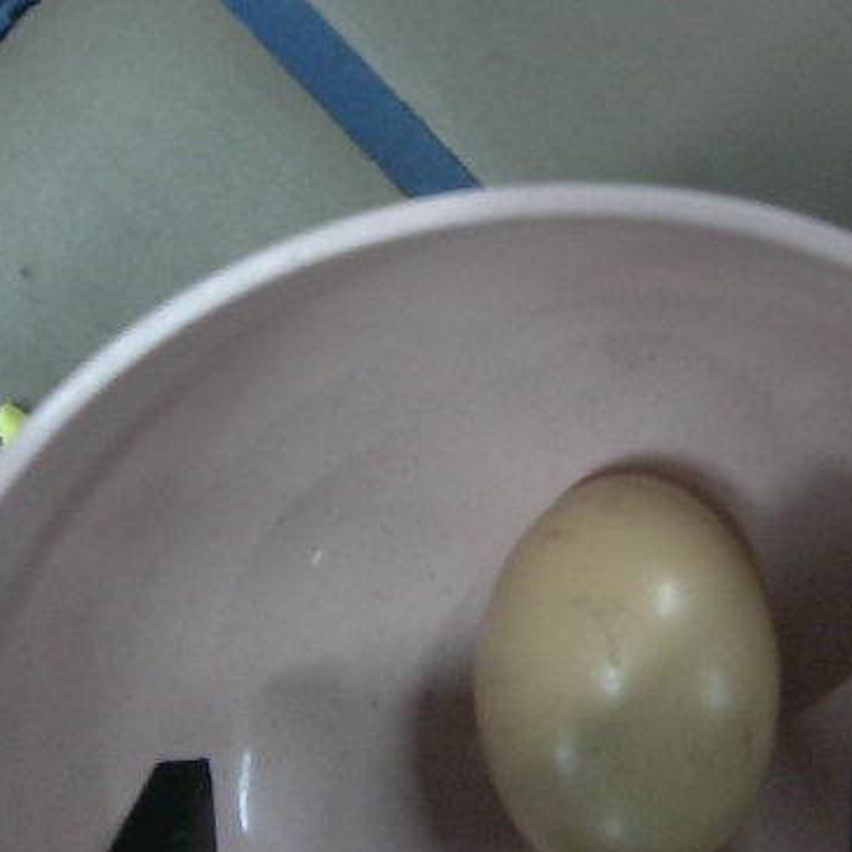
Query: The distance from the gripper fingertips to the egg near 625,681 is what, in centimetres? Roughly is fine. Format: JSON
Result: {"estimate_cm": 3}
